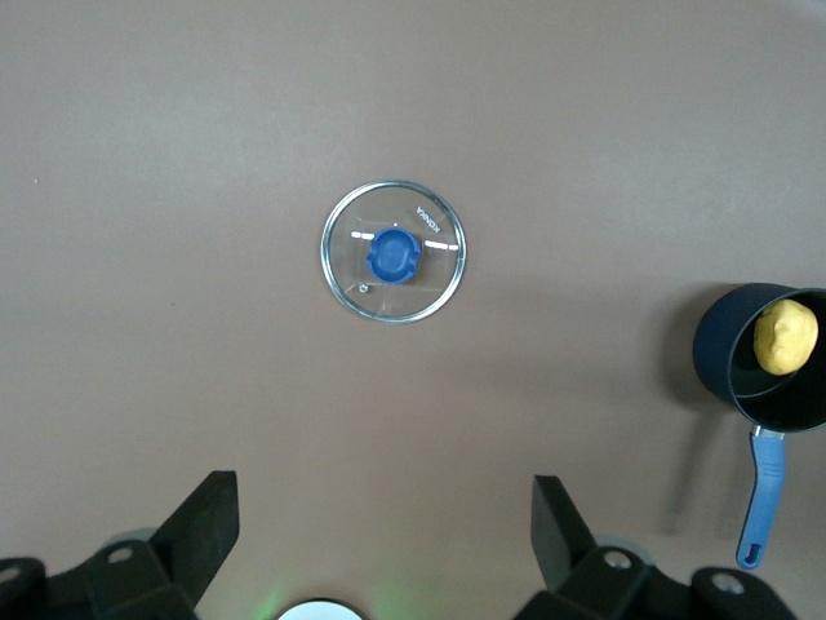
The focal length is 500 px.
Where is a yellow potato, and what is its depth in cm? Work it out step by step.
Pixel: (787, 323)
Endpoints: (767, 371), (801, 303)
Size in pixels = sqrt((801 - 767)^2 + (371 - 303)^2) = 76 px
True size: about 8.7 cm
Distance = focal length * true size / size in pixels = 500 * 8.7 / 76 = 57.2 cm
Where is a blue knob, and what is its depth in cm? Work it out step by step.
Pixel: (394, 255)
Endpoints: (385, 282), (403, 228)
Size in pixels = sqrt((403 - 385)^2 + (282 - 228)^2) = 57 px
True size: about 6.2 cm
Distance = focal length * true size / size in pixels = 500 * 6.2 / 57 = 54.4 cm
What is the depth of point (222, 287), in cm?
60.5
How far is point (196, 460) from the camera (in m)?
0.65
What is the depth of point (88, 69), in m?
0.55
